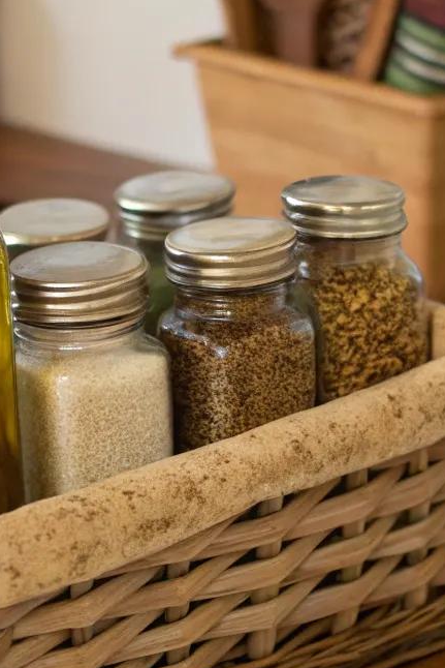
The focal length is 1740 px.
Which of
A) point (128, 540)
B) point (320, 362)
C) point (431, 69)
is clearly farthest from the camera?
point (431, 69)

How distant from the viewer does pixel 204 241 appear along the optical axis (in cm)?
82

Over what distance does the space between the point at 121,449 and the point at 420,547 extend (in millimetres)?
183

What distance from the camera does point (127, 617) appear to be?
0.76m

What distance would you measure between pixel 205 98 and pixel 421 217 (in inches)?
9.0

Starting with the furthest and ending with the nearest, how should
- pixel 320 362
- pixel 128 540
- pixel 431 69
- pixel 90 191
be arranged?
pixel 90 191 → pixel 431 69 → pixel 320 362 → pixel 128 540

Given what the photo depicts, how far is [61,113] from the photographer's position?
192 cm

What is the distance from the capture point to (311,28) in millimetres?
1426

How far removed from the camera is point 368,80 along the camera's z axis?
1.38 metres

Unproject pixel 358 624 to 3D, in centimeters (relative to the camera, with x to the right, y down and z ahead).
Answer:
(7, 15, 88)

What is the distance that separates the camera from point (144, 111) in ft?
6.01

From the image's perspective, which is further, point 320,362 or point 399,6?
point 399,6

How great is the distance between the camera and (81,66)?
1.88m

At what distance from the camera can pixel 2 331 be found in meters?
0.79

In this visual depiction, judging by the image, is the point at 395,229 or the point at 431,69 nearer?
the point at 395,229

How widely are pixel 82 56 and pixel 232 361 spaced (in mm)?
1115

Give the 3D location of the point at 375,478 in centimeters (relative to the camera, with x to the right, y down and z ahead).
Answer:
(8, 7, 85)

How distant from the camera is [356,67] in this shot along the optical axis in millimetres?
1384

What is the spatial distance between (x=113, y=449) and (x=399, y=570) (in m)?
0.19

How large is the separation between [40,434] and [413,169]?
614mm

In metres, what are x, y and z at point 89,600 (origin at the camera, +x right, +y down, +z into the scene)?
(-0.06, 0.11, 0.73)

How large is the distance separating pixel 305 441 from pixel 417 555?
13 centimetres
